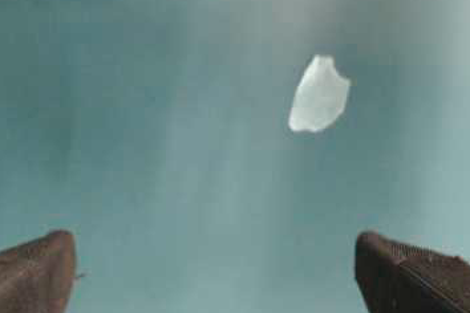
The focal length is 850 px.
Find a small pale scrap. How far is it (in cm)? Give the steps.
Location: (320, 100)
Edge pixels: (312, 131), (330, 58)
Span in the image = sqrt((330 - 312)**2 + (131 - 58)**2) = 75 px
Actual span ~ 1.7 cm
Depth = focal length * actual span / span in the image = 850 * 1.7 / 75 = 19.3 cm
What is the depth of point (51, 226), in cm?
18.5
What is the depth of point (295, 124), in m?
0.192
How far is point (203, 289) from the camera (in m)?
0.189
